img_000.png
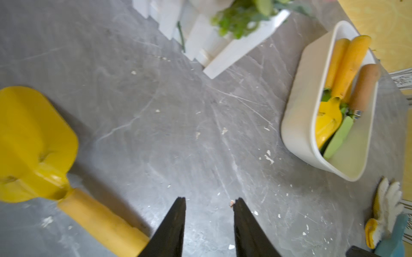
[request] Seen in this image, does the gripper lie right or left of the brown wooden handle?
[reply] Left
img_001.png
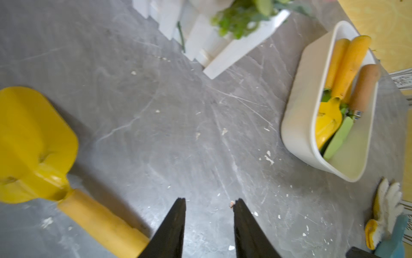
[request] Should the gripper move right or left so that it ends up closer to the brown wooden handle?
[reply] Right
